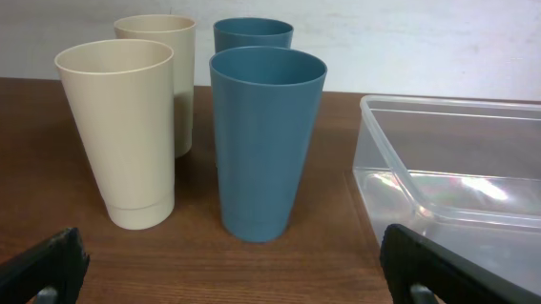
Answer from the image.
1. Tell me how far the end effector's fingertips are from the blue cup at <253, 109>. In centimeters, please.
Roughly 12.8 centimetres.
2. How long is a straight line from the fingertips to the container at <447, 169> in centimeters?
Roughly 39.6 centimetres.
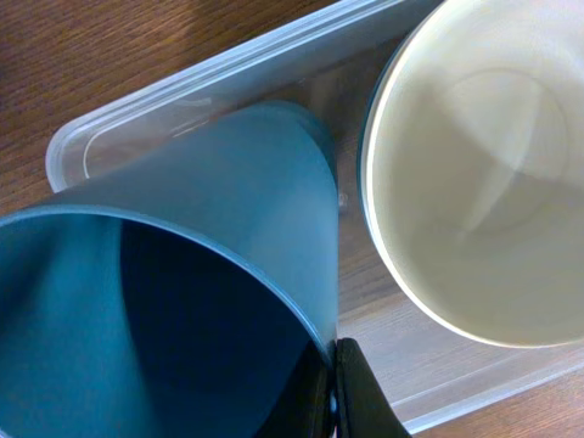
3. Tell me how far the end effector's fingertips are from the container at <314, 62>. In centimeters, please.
Roughly 18.5 centimetres.
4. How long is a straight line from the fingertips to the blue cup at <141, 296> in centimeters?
Roughly 8.3 centimetres.
